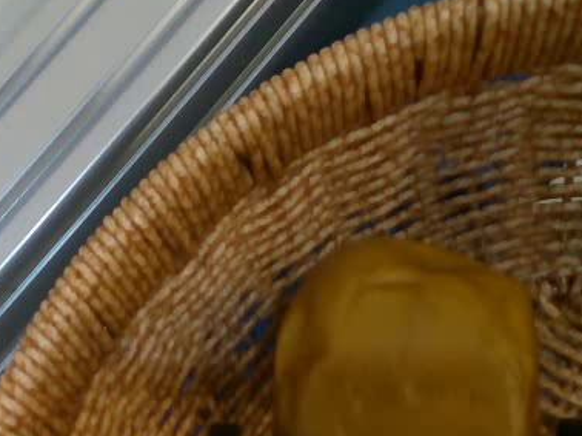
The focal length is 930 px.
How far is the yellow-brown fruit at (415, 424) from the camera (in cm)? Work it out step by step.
True size ~ 5.3 cm
Edge pixels: (275, 419), (541, 429)
Apparent size = sqrt((541 - 275)**2 + (429 - 419)**2) = 266 px
Distance from the camera = focal length * true size / apparent size = 930 * 5.3 / 266 = 18.5 cm
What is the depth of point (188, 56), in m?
0.33
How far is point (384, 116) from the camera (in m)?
0.20
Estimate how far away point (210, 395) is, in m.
0.23
